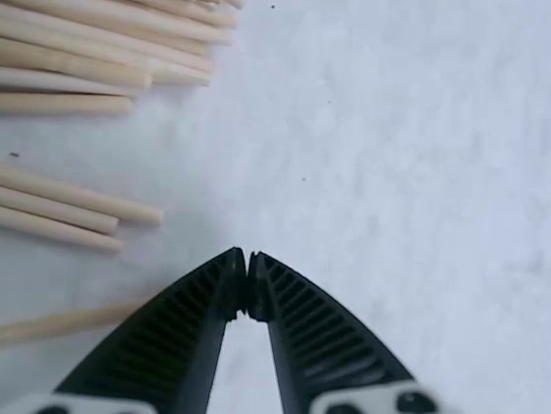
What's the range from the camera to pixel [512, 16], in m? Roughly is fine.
~0.21 metres.
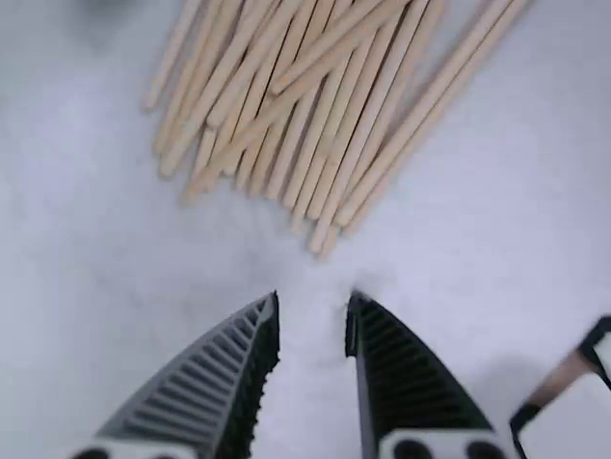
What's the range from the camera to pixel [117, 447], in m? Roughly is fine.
~0.07 metres.
